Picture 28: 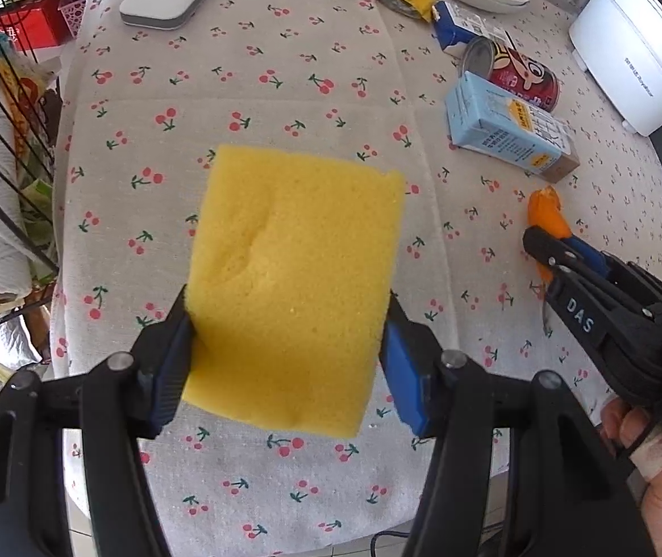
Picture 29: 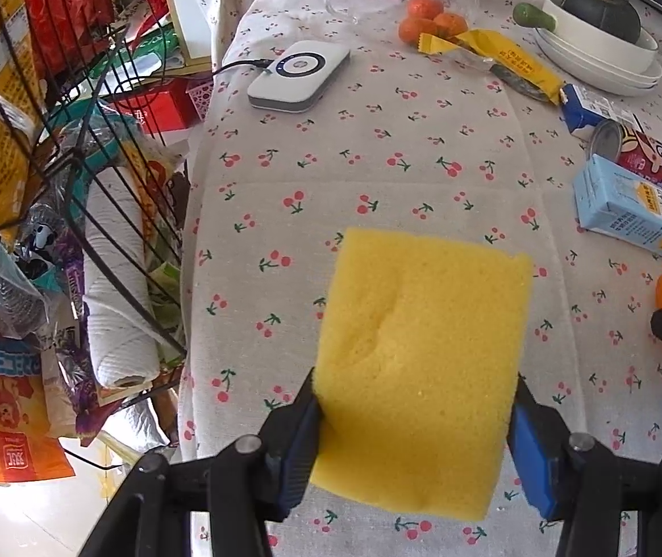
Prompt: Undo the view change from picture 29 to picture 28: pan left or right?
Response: Left.

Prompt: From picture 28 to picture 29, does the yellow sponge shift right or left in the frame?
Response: Right.

